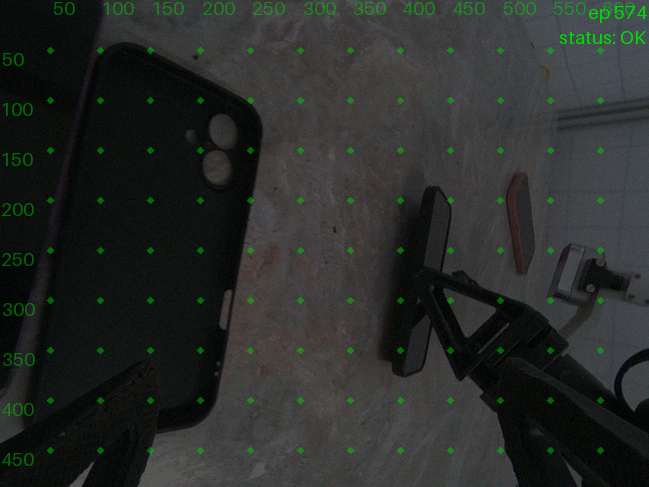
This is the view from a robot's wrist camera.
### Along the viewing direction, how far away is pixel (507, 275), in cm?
Roughly 56.7 cm.

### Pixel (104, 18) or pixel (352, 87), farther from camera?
Pixel (352, 87) sits farther back.

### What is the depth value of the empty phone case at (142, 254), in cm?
It's 15.7 cm away.

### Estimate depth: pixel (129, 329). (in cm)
The camera is 15.5 cm from pixel (129, 329).

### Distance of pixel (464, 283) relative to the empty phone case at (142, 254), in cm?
Somewhere around 20.6 cm.

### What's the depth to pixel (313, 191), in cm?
Its depth is about 24.0 cm.

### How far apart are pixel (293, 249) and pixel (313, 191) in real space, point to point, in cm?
Approximately 3.8 cm.

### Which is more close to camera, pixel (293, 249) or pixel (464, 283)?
pixel (293, 249)

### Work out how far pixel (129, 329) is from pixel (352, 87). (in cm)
Close to 20.0 cm.

